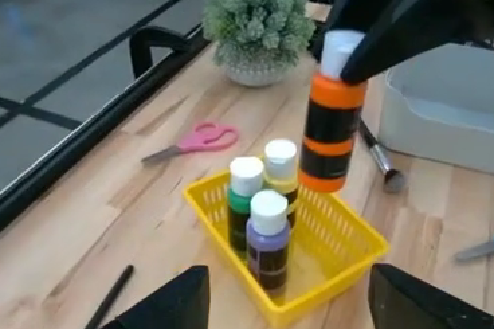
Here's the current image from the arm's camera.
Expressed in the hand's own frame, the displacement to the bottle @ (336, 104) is 35 millimeters to the right, 28 millimeters up and 160 millimeters forward.
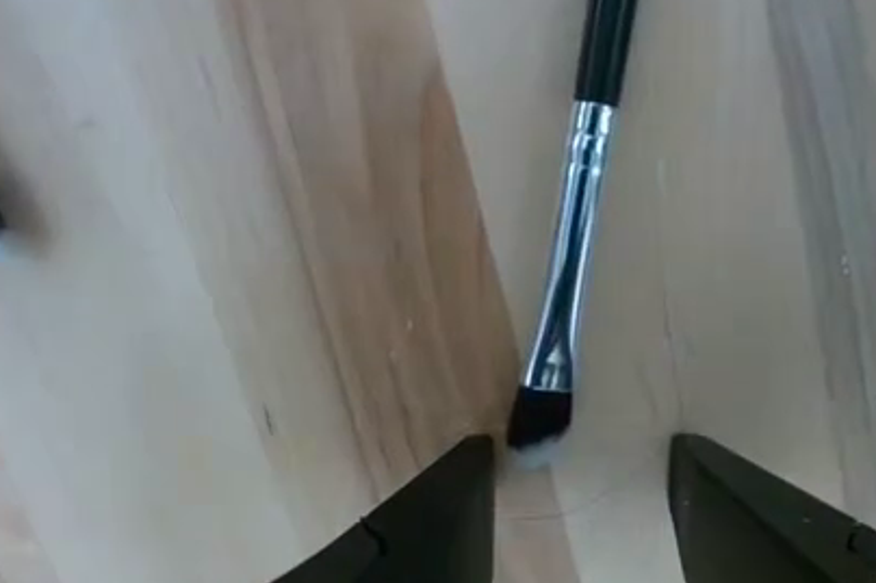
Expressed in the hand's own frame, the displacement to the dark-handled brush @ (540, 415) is 8 millimeters to the left, 10 millimeters up and 1 millimeter back.
